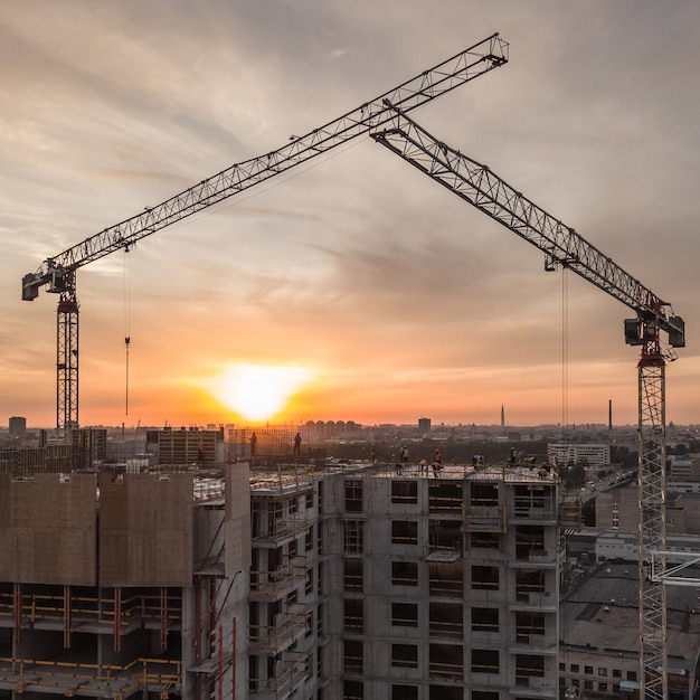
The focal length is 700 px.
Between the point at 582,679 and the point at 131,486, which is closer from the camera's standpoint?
the point at 131,486

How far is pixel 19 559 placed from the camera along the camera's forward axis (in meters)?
29.1

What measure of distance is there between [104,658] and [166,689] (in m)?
3.16

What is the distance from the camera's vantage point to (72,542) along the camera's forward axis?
28703mm

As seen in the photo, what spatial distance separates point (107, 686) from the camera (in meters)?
28.2

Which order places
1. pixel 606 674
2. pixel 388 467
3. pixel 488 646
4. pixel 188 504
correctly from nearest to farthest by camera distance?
pixel 188 504, pixel 488 646, pixel 388 467, pixel 606 674

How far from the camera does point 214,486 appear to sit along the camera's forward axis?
38.0 metres

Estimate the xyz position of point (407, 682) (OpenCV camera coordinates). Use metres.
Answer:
(3.51, 20.28, 42.97)

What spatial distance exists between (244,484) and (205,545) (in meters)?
3.05

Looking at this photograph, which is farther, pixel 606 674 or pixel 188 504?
pixel 606 674

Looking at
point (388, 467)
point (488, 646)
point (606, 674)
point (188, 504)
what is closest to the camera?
point (188, 504)

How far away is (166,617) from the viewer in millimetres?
28984

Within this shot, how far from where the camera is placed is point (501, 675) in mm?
41562

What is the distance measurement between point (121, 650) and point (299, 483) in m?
12.4

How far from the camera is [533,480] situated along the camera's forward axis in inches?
1692

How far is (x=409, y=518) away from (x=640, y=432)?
31873 millimetres

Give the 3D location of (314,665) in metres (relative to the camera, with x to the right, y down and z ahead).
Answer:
(-2.07, 18.56, 41.41)

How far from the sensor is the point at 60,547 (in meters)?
28.8

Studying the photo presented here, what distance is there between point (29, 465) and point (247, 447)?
37.8 m

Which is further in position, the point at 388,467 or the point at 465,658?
the point at 388,467

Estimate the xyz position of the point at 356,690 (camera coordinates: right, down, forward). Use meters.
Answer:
(0.38, 21.09, 43.66)

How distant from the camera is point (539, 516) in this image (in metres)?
41.8

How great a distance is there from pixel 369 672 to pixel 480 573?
9260 millimetres
